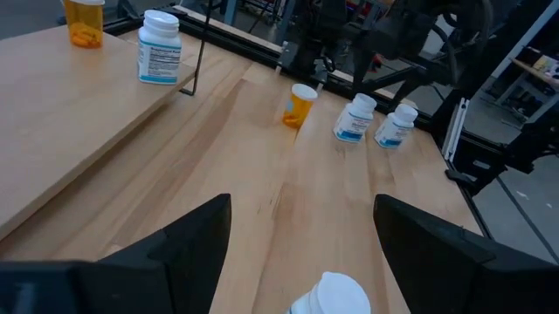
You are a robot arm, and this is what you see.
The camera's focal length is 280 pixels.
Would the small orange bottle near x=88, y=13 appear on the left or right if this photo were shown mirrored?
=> right
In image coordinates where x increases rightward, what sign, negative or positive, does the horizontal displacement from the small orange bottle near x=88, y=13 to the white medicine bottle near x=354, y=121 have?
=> positive
